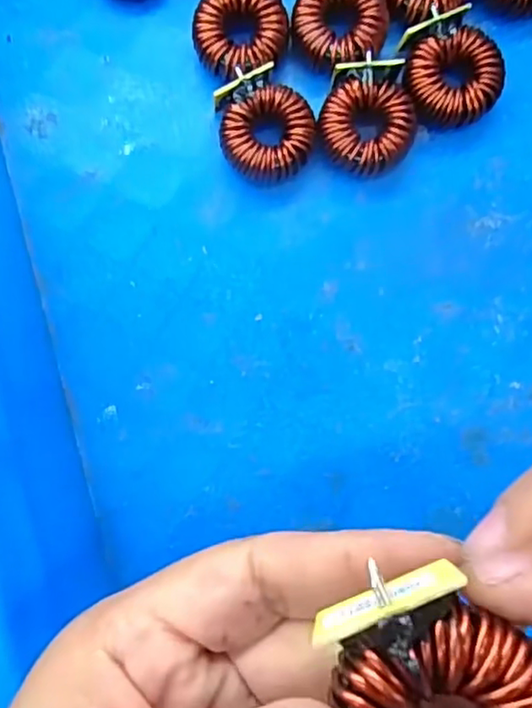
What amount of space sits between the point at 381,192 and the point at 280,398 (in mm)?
93

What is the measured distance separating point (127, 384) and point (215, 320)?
0.044 metres

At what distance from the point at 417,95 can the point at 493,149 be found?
0.041 m

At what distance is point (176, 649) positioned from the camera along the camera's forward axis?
12.5 cm

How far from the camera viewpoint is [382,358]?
0.810 feet

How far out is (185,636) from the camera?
4.95 inches

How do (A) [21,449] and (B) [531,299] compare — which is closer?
(A) [21,449]

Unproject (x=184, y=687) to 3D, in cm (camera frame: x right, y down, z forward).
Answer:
(-1.7, 6.8, 12.5)

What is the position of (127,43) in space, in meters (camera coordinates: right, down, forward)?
(-0.058, -0.129, 0.252)

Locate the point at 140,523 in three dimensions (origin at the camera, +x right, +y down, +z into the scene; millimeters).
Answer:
(-49, 67, 239)

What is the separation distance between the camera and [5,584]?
0.157 m

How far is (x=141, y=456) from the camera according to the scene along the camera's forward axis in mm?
243

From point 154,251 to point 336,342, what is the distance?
0.270 feet

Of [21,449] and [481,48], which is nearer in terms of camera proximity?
[21,449]

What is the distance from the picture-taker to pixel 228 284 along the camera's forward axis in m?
0.247

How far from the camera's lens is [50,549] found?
0.620 feet

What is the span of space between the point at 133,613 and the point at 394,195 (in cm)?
18.8

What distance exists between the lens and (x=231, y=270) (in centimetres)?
24.8

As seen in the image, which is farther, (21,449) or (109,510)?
(109,510)

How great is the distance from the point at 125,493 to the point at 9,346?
7.6 centimetres

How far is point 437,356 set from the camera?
247 millimetres
